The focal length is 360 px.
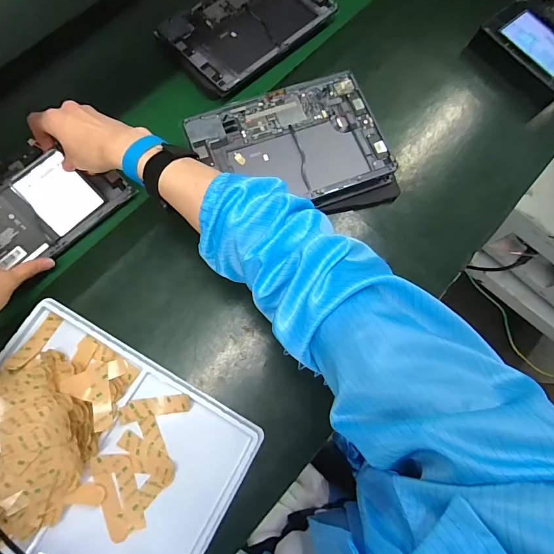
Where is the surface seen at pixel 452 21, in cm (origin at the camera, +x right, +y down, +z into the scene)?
(29.8, -43.9, 62.7)

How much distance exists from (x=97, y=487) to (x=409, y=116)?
25.72 inches

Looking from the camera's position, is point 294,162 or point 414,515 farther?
point 294,162

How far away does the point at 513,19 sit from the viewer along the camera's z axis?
1.994 ft

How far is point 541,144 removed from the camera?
0.59 m

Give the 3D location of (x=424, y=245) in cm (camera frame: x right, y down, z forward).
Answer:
(21.1, -4.7, 53.4)

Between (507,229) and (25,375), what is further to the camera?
(507,229)

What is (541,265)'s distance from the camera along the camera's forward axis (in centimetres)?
66.5

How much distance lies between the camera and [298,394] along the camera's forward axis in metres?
0.47

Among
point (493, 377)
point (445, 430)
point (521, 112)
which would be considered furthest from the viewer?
point (521, 112)

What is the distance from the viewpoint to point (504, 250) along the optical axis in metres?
0.72

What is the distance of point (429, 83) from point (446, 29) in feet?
0.37

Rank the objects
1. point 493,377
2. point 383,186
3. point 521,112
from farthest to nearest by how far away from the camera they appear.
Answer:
point 521,112 → point 383,186 → point 493,377

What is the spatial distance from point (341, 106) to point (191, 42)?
26.5 cm

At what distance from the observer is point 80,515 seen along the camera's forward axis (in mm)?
406

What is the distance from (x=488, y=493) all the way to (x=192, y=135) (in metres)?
0.47

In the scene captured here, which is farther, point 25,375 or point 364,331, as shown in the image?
point 25,375

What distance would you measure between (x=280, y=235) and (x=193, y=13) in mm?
496

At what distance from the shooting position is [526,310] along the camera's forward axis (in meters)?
0.72

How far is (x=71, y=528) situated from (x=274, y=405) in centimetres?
26.2

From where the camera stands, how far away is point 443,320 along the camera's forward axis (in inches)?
11.34

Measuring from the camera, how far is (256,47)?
1.853 feet

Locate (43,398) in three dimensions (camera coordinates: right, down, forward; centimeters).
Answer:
(-27.4, 14.1, 41.3)
